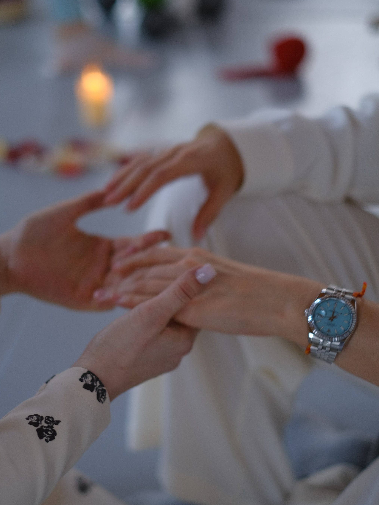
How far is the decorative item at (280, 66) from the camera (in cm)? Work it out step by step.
Edges: (222, 69), (299, 64)
Real span ≈ 19.0 cm
Span in pixels = √((299 - 222)² + (69 - 64)²) = 77 px
Focal length ≈ 1050 px
Distance from the camera = focal length × real span / span in pixels = 1050 × 19.0 / 77 = 259.1 cm
